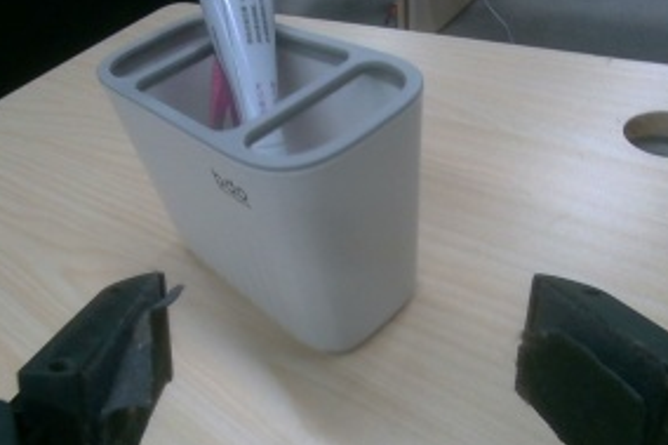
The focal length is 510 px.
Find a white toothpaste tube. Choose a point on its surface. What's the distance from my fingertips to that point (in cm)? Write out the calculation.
Where the fingertips would meet: at (338, 298), depth ≈ 11.2 cm
White toothpaste tube: at (241, 20), depth ≈ 21.3 cm
Forward = object depth − fingertip depth = 21.3 − 11.2 = 10.1 cm
Right of the fingertips ≈ -3.3 cm
Down from the fingertips ≈ -11.0 cm
Straight-line distance = √(forward² + right² + down²) = √(10.1² + (-3.3)² + (-11.0)²) = 15.3 cm
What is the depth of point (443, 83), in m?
0.392
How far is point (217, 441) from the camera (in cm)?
22.4
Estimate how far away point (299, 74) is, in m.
0.229
